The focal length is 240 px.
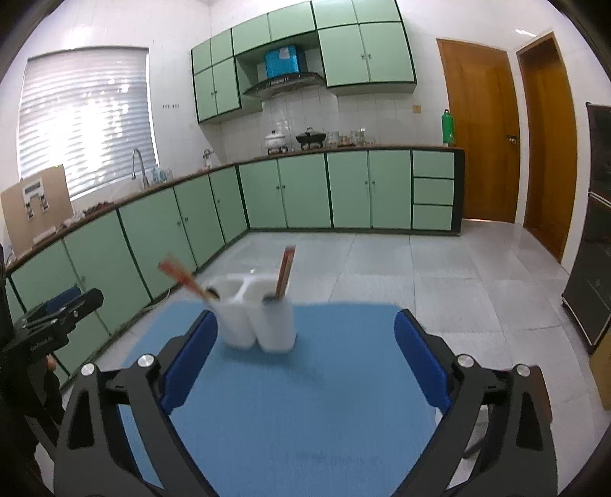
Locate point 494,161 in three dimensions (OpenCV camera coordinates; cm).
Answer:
(201.5, -94.7, 176.9)

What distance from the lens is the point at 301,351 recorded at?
15.36 inches

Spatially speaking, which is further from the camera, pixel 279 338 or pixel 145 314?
pixel 145 314

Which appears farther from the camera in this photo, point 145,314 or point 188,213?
point 188,213

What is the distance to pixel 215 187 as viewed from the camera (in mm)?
1980

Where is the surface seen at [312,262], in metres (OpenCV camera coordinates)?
(0.046, 0.097, 1.759)

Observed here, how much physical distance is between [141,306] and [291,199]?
63.64 inches

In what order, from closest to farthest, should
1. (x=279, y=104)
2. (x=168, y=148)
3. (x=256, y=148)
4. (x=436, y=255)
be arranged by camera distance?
1. (x=436, y=255)
2. (x=168, y=148)
3. (x=279, y=104)
4. (x=256, y=148)

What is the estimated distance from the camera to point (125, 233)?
117.4 centimetres

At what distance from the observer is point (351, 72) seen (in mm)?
1557

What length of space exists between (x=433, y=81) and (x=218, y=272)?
2745 millimetres

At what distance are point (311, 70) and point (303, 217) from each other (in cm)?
165.9

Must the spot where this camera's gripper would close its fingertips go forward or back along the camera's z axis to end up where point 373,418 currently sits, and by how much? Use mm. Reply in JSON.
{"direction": "forward", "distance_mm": 125}

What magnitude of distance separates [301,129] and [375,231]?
1.392 meters

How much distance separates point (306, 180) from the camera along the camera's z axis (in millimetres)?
2079

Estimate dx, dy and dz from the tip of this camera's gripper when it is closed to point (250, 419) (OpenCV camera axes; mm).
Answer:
(-83, 212, 142)

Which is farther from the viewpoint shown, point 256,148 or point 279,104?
point 256,148

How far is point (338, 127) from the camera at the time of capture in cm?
223.7

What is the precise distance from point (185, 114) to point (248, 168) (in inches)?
42.01

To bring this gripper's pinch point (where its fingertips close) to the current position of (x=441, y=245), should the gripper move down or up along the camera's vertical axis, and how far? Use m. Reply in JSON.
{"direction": "up", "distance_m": 0.075}

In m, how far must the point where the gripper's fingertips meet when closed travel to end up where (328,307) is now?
0.377

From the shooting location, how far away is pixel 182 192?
5.238 ft

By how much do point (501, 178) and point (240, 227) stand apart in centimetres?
294.1

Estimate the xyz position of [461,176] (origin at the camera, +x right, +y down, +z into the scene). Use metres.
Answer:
(1.281, -0.605, 1.563)

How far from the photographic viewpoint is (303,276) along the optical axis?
5.207ft

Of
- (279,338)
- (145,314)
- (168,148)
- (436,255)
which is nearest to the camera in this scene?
(279,338)

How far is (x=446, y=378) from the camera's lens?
64 millimetres
